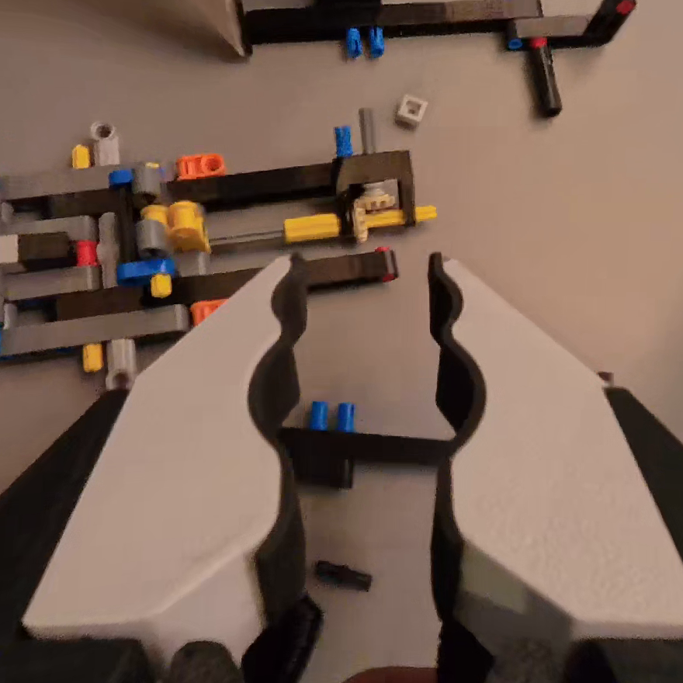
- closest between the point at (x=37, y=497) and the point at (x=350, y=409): the point at (x=37, y=497)
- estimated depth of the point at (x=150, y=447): 3.3 inches
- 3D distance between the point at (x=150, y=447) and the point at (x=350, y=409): 4.0 inches
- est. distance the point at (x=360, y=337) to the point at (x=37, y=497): 5.0 inches
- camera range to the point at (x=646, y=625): 2.5 inches
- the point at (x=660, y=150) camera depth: 8.3 inches
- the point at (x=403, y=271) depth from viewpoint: 7.9 inches
